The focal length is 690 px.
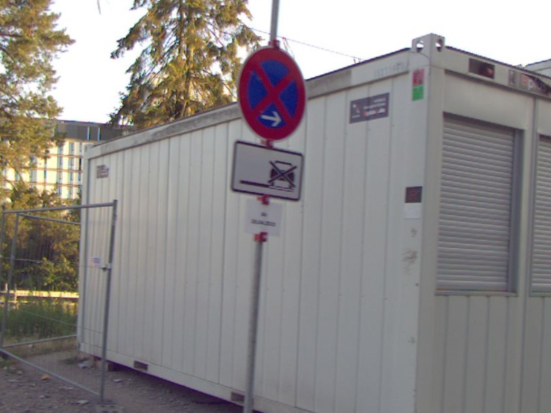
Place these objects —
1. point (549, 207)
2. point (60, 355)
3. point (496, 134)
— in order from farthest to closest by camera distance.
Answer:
point (60, 355), point (549, 207), point (496, 134)

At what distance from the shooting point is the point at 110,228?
731 cm

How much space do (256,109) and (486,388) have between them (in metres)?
2.67

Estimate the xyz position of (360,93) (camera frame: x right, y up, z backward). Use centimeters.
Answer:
(52, 68, -462)

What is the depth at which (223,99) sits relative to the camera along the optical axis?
441 centimetres

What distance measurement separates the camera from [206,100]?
4.34 m

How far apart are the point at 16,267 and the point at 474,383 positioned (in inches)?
830

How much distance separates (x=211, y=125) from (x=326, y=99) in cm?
92

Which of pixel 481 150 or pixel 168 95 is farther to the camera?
pixel 481 150

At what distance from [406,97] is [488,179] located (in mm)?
1058

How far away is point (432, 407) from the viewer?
16.1 ft

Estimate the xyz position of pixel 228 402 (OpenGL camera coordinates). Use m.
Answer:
(-0.37, -1.47, -5.28)

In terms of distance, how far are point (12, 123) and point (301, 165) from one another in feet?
58.3

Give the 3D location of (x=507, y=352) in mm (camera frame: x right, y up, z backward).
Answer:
(1762, -1089, -5475)

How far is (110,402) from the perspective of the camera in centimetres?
689

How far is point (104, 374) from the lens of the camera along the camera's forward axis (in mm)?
7174

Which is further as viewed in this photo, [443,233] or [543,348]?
[543,348]

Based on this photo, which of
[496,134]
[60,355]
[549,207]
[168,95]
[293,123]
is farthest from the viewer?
[60,355]

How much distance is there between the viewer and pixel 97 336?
744 cm

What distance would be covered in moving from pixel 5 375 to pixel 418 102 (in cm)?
565

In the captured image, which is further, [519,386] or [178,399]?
[178,399]

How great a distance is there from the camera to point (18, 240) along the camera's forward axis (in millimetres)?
25039

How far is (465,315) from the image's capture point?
518cm
